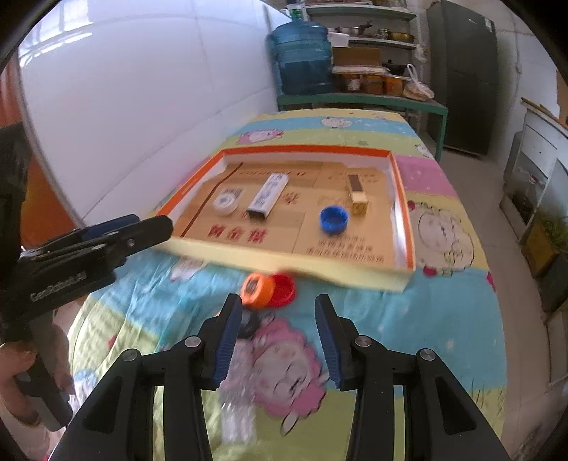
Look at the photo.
camera to the blue cap distance pls
I need it in centimetres.
about 23.7 centimeters

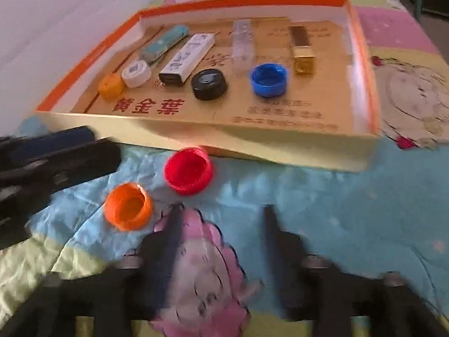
camera to the shallow orange-rimmed cardboard tray distance pls
I need it in centimetres.
about 17.9 centimeters

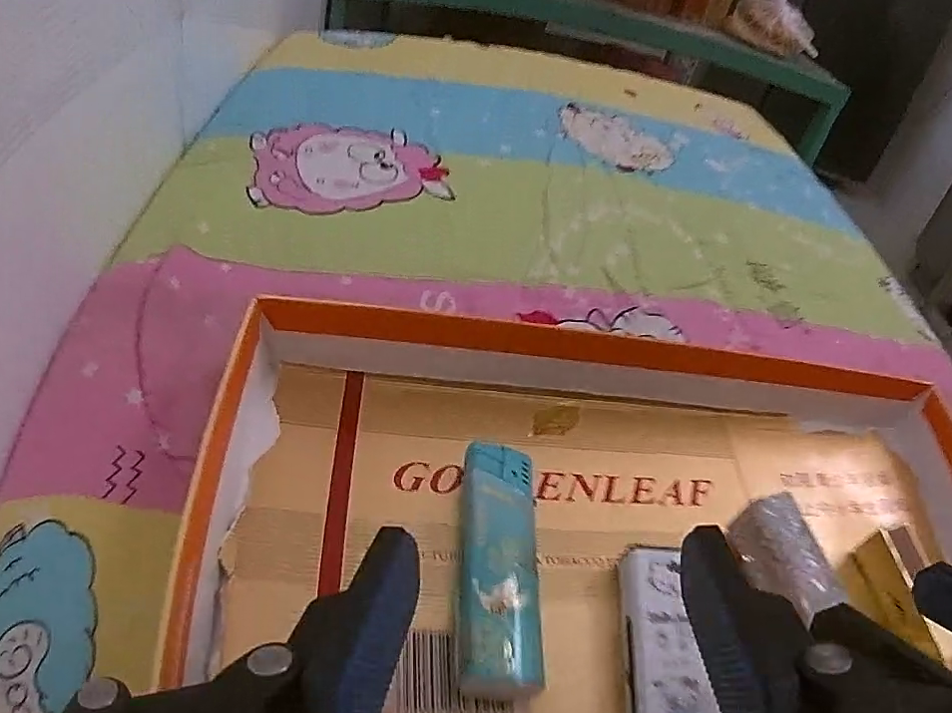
camera to the cartoon-print bedsheet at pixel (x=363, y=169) distance pls
I need it in centimetres.
about 32.0 centimeters

